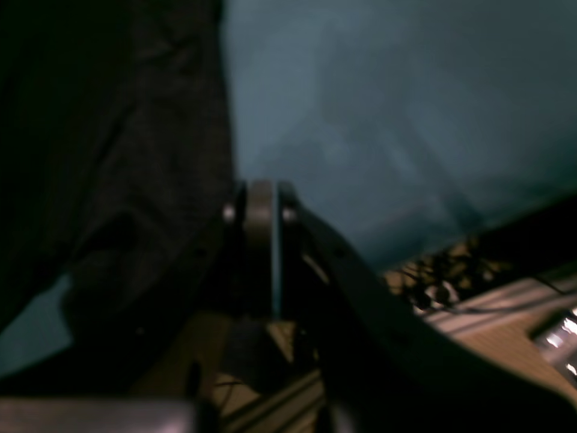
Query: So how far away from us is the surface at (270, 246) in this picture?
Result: Estimated at 3.8 inches.
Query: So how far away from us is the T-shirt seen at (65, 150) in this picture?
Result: Estimated at 11.5 inches.
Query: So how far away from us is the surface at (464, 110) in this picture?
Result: Estimated at 4.8 inches.
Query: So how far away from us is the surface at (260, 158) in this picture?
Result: Estimated at 6.6 inches.
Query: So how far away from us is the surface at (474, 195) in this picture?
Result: Estimated at 4.7 inches.
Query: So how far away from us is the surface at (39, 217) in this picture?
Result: Estimated at 12.0 inches.
